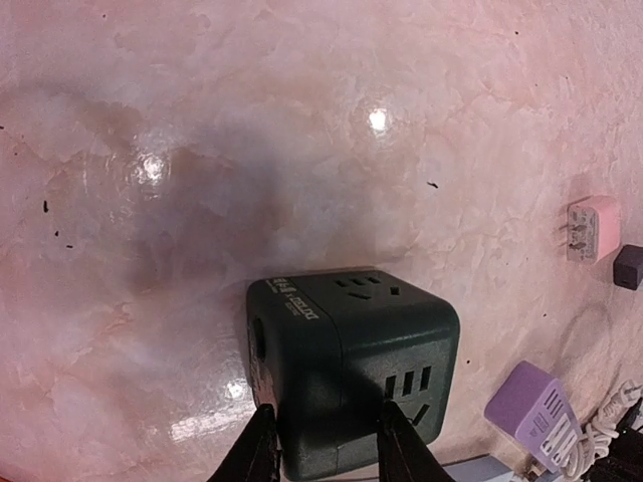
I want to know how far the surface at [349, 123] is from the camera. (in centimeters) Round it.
14 cm
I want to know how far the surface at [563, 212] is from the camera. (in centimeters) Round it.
20 cm
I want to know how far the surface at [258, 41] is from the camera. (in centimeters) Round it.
12 cm
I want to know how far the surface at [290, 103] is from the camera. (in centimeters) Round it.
13 cm
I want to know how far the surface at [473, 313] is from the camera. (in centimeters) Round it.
18 cm
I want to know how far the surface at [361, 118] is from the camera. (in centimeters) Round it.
14 cm
